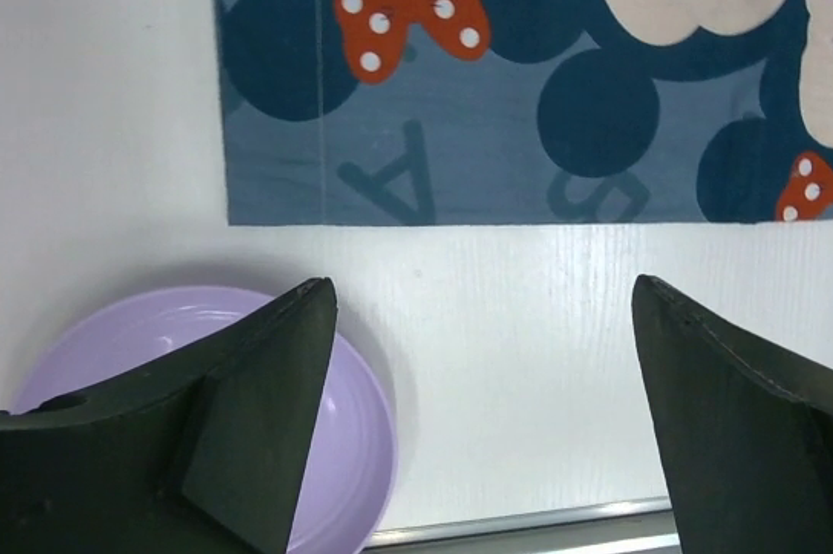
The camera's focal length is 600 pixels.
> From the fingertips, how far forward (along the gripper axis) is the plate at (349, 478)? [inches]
About 1.0 inches along the axis.
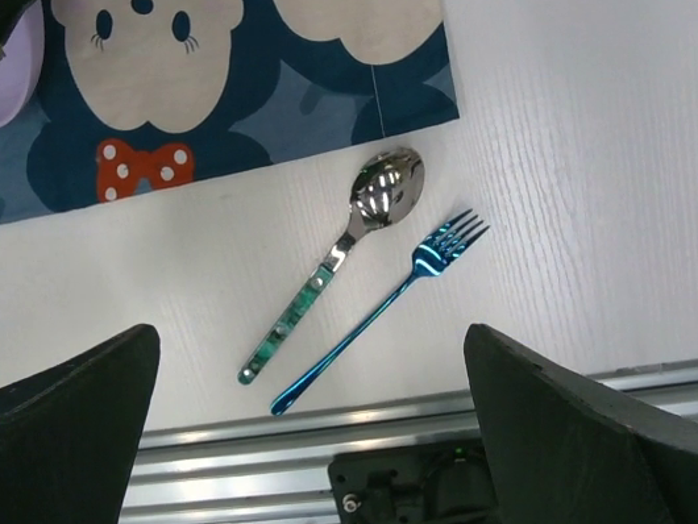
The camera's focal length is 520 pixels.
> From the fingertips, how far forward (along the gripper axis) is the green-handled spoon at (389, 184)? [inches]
About 6.3 inches along the axis.
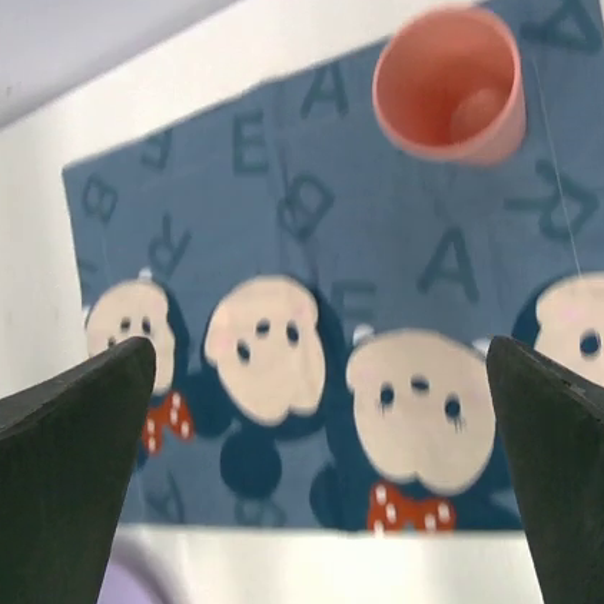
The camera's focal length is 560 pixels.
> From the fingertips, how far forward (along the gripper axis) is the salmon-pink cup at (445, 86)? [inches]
About 11.1 inches along the axis.
